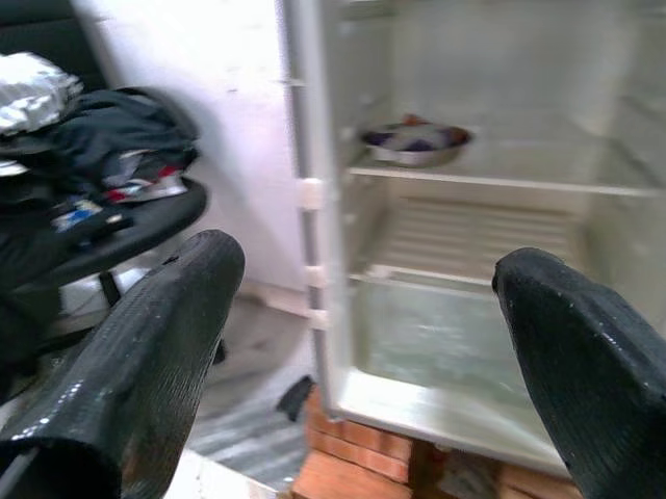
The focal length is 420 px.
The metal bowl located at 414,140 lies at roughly 55.9 cm from the camera.
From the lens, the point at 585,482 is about 7.0 cm away.
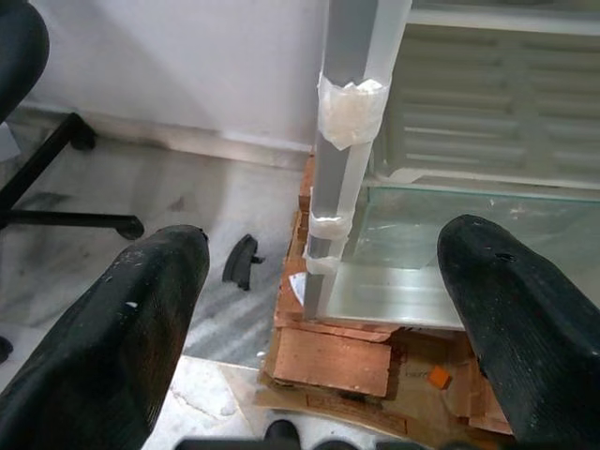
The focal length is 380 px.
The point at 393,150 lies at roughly 36.9 cm from the camera.
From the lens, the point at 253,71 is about 72.9 cm away.
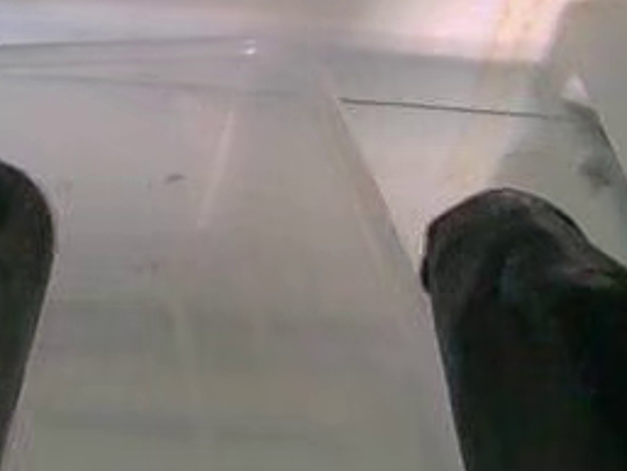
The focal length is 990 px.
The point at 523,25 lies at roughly 31.2 cm from the camera.
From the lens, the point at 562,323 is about 7.6 cm away.
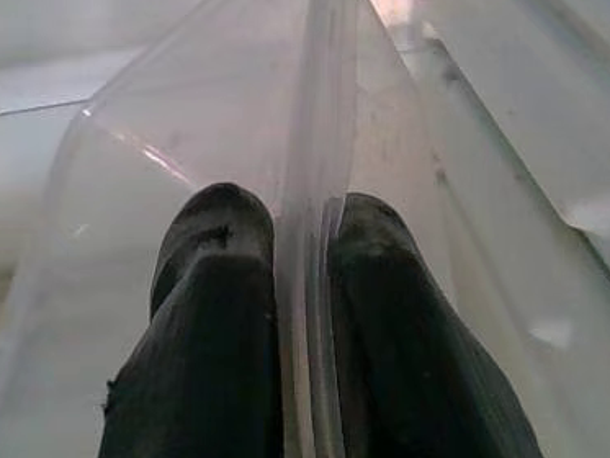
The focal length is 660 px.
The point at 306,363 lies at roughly 7.5 cm from the camera.
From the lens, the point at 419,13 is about 30.4 cm away.
